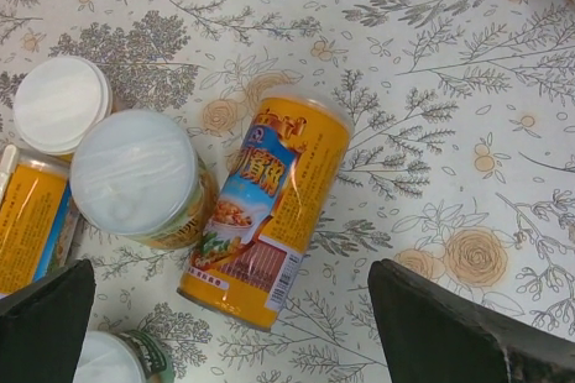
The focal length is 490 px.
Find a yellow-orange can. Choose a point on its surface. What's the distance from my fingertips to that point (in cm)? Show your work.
Where the fingertips would meet: pixel (232, 270), depth ≈ 14.9 cm
Yellow-orange can: pixel (242, 271), depth ≈ 27.7 cm
Forward = object depth - fingertip depth = 27.7 - 14.9 = 12.8 cm
Right of the fingertips ≈ 0.6 cm
Down from the fingertips ≈ 1.7 cm
Straight-line distance = √(forward² + right² + down²) = √(12.8² + 0.6² + 1.7²) = 12.9 cm
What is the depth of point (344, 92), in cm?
35.6
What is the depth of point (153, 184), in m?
0.27
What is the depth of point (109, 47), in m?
0.40
